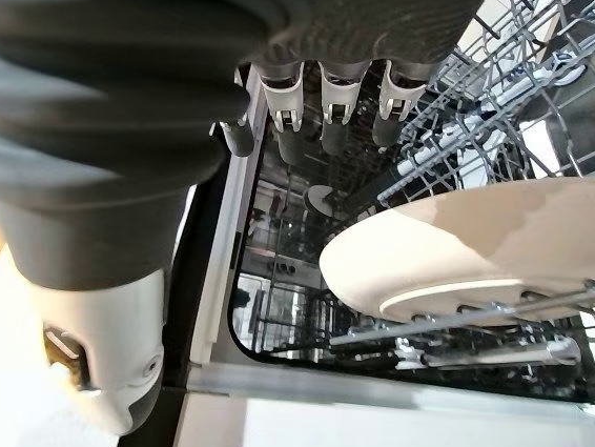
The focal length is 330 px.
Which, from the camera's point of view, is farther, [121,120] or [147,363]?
[147,363]

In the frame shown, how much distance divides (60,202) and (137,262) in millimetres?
18

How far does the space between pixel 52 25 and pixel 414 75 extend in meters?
0.104

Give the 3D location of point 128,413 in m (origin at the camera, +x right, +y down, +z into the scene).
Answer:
(-0.045, 0.051, 0.086)

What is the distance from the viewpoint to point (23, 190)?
0.046m

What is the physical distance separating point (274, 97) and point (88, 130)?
0.355 ft

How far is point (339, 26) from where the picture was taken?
0.219 ft

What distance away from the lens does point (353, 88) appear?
0.144 m

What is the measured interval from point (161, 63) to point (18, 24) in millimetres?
16

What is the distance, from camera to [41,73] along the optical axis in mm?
42

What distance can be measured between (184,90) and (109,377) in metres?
0.067

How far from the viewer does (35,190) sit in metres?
0.046

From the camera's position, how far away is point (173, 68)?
48 mm

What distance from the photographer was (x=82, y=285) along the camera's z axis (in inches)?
2.38

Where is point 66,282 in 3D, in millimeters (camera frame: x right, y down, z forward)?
(-42, 11, 59)

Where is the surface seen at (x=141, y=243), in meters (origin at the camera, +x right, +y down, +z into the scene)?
(-0.028, 0.004, 0.060)

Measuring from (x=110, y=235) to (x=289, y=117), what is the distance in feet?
0.388

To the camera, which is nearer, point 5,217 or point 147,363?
point 5,217

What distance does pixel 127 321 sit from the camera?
69 mm

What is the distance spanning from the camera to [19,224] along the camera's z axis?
2.06 inches
